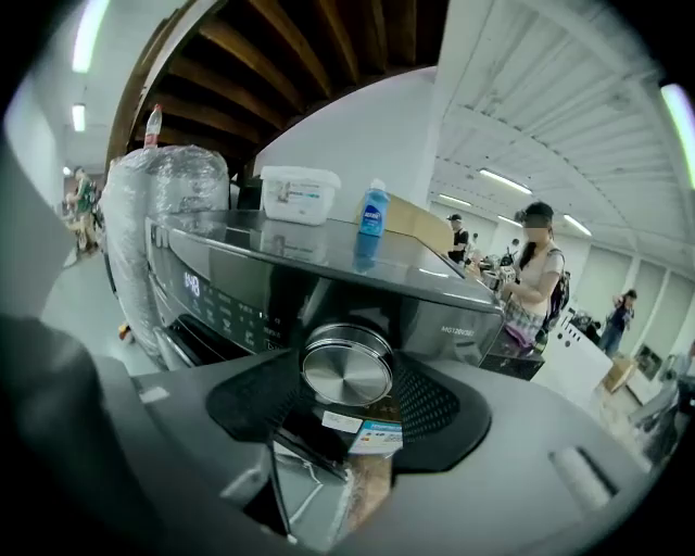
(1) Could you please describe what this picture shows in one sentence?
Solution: A fisheye view from a gripper shows the front of a dark appliance with a round metallic dial, a few items resting on top of it, and several people in a bright indoor space behind.
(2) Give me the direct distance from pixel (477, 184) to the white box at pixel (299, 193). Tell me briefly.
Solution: Estimated: 459.6 cm.
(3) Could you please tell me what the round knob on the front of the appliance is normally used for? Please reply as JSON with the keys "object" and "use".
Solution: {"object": "round knob", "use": "turning to select a setting or programme on the appliance"}
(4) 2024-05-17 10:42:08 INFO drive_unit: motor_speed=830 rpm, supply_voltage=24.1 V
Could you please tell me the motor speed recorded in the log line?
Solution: 830 rpm
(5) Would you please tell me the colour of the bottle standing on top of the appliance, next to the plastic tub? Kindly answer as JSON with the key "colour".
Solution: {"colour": "blue"}
